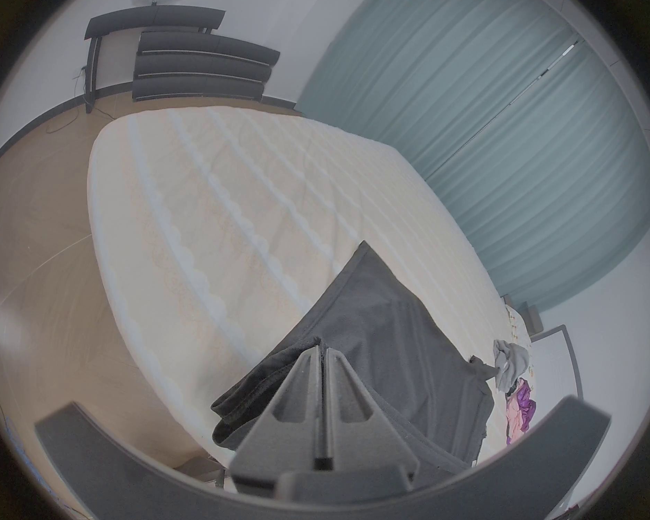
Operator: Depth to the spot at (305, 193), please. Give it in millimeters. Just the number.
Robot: 288
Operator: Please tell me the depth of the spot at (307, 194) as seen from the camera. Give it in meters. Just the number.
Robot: 0.289
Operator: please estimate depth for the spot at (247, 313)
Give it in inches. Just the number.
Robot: 6.2
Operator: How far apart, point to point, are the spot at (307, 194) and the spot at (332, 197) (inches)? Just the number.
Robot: 2.1
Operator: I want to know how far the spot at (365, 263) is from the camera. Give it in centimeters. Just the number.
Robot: 26.8
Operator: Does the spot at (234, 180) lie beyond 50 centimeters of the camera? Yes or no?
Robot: no
